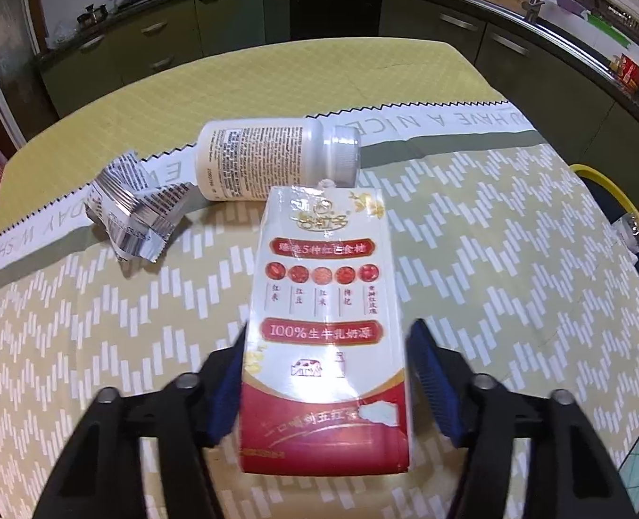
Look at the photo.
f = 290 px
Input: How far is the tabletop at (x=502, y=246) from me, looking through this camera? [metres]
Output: The tabletop at (x=502, y=246) sits about 0.157 m away.
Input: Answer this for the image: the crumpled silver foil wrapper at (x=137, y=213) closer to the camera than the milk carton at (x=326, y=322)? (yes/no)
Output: No
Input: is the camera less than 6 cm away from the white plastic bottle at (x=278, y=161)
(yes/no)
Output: No
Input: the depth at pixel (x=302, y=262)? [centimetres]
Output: That's 11.0 cm.
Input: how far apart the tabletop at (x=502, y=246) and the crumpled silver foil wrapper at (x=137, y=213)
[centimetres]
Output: I get 21.7 cm.
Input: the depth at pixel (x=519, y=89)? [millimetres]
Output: Approximately 556 mm.
